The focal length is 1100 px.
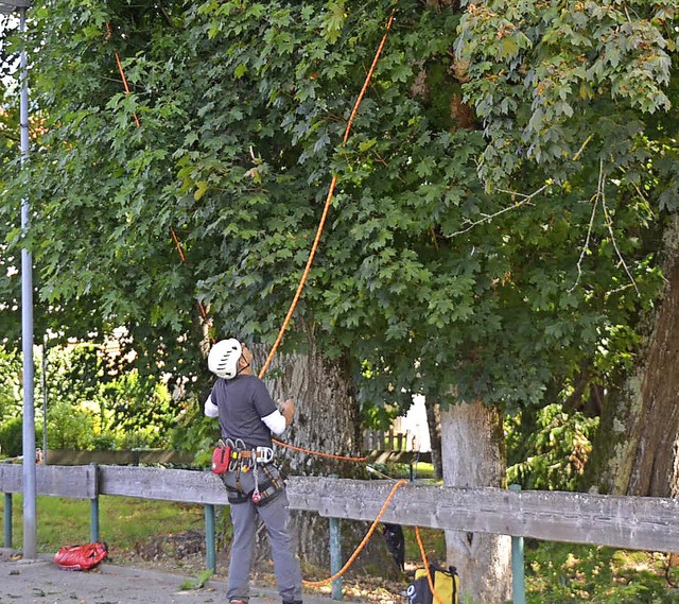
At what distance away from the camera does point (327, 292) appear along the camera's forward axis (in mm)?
9484

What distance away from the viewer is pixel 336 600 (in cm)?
902

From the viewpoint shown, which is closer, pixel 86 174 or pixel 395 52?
pixel 395 52

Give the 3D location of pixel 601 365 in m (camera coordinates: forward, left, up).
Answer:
(12.07, -2.86, -0.70)

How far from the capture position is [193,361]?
555 inches

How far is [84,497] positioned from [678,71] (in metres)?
7.32

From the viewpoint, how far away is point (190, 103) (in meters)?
10.5

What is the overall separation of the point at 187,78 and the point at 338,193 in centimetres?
217

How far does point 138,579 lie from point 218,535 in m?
2.79

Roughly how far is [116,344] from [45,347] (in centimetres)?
139

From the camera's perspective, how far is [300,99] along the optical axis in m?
9.31

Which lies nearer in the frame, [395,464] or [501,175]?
[501,175]

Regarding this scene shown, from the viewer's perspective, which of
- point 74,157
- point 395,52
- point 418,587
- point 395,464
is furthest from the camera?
point 395,464

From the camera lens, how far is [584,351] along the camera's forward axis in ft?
33.9

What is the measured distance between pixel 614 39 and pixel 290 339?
431 centimetres

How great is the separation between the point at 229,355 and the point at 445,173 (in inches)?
105

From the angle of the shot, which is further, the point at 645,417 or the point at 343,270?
the point at 645,417

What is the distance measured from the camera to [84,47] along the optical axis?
11273 millimetres

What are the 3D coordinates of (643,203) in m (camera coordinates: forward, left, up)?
(11.04, -3.04, 0.99)

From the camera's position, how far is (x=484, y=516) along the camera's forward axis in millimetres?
8234

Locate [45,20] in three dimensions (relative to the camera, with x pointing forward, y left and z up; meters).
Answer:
(11.70, 3.12, 2.98)

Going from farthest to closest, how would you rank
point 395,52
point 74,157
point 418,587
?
point 74,157 → point 395,52 → point 418,587

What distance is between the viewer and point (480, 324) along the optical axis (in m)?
9.70
